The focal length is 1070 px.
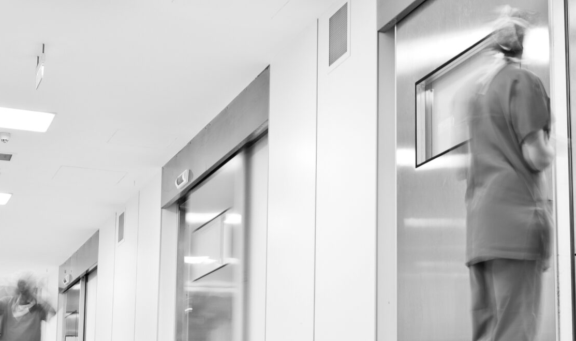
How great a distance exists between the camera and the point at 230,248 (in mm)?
9312

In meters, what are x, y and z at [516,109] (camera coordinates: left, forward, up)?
(-0.81, 3.74, 0.22)

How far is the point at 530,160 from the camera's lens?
3.70 metres

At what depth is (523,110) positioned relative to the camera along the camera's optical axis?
3709 millimetres

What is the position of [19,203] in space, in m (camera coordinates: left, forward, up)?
(3.26, 13.46, -0.41)

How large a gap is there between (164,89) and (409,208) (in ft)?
13.1

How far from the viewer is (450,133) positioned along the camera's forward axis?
18.2 ft

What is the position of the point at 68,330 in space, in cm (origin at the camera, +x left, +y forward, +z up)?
(328, 1642, -242)

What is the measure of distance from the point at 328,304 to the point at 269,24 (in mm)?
2161

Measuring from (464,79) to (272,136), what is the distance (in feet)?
9.47

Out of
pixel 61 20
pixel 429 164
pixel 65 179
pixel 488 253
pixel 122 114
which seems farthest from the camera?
pixel 65 179

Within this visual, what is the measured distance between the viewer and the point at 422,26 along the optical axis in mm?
6003

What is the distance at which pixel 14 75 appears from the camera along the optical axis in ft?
29.8

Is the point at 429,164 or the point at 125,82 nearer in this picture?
the point at 429,164

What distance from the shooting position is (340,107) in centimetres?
696

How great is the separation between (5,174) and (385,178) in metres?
6.96

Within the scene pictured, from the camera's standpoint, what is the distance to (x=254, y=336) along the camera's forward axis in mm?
8418

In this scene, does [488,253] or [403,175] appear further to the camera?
[403,175]

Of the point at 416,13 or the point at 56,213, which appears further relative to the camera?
the point at 56,213

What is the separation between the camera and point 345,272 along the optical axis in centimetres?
664

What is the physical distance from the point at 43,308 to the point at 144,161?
6.40 ft

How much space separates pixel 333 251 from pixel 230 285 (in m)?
2.50

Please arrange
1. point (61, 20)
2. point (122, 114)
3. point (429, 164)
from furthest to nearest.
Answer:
point (122, 114) > point (61, 20) > point (429, 164)
